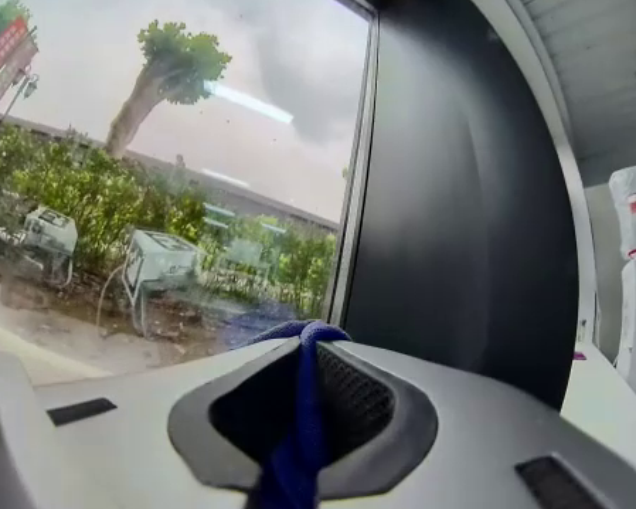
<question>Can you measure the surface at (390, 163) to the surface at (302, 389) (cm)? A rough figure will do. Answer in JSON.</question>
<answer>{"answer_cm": 17}</answer>
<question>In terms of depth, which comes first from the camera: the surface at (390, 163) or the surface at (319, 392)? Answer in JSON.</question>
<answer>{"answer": "surface at (319, 392)"}</answer>
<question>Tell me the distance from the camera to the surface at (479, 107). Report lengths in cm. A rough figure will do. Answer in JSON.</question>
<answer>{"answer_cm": 10}</answer>
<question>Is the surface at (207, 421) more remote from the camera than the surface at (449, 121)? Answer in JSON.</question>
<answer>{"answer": false}</answer>
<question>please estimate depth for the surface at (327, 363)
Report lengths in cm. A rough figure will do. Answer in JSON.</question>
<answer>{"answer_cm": 10}</answer>
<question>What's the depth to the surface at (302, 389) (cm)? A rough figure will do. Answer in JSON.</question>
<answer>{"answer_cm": 10}</answer>
